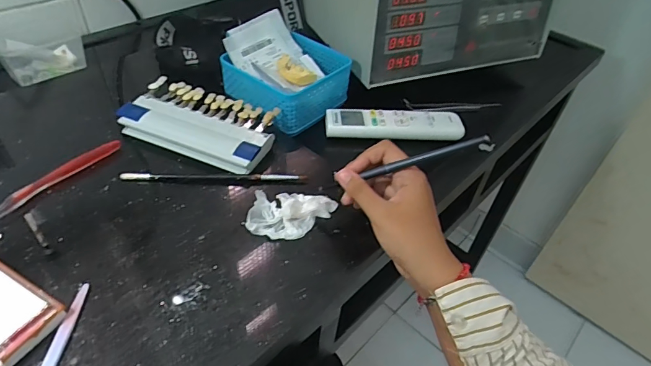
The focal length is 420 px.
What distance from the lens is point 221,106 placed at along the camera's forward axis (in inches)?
19.41

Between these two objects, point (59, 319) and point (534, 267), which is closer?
point (59, 319)

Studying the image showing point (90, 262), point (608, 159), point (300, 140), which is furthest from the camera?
point (608, 159)

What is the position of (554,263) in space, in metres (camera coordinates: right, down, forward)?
(0.654, 0.229, 1.204)

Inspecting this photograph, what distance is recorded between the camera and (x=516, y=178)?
0.86 m

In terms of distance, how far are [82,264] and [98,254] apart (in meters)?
0.01

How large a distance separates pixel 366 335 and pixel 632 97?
78.0 centimetres

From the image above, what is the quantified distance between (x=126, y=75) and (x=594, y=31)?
99.5 centimetres

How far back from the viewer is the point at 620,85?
2.765ft

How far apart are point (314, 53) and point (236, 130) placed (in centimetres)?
19.5

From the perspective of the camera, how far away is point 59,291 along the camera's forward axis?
1.095 ft

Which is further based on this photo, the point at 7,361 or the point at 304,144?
the point at 304,144

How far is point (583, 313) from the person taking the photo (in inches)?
47.98

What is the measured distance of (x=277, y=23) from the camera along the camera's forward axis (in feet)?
1.88

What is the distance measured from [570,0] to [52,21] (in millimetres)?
1119

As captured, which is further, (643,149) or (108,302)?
(643,149)

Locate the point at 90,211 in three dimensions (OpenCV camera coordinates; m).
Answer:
(-0.218, 0.027, 0.392)

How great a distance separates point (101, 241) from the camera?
371 mm

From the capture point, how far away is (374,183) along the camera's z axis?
1.313 feet

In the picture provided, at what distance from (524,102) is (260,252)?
1.684ft

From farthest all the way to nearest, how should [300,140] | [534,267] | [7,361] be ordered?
[534,267] > [300,140] > [7,361]

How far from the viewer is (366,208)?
0.36m

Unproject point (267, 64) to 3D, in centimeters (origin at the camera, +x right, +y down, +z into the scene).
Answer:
(-7.6, -15.5, 55.5)
